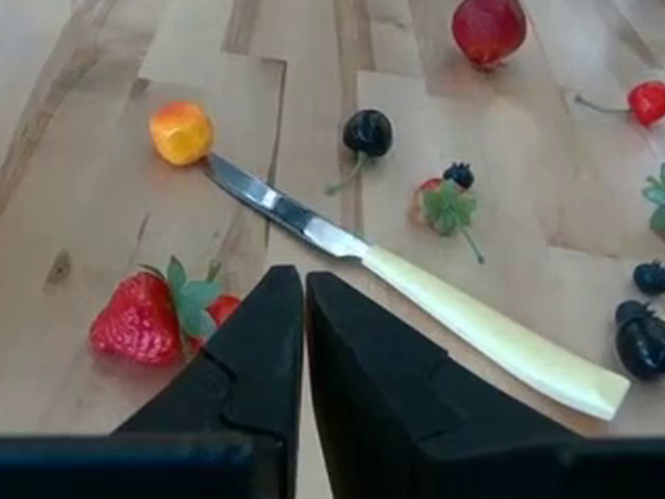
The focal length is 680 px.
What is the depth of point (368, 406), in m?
0.071
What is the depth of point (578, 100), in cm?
42.5
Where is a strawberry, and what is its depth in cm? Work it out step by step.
Position in the image: (134, 331)
Opposite edges: (130, 358), (155, 274)
Size in pixels = √((155 − 130)² + (358 − 274)²) = 88 px
Physical size ≈ 3.0 cm
Distance from the camera = focal length × physical size / size in pixels = 680 × 3.0 / 88 = 23.2 cm
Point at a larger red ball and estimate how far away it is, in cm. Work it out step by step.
Position in the image: (489, 25)
Opposite edges: (464, 0), (514, 50)
Size in pixels = √((514 − 464)² + (50 − 0)²) = 71 px
Physical size ≈ 4.6 cm
Distance from the camera = focal length × physical size / size in pixels = 680 × 4.6 / 71 = 44.1 cm
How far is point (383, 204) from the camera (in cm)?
32.9
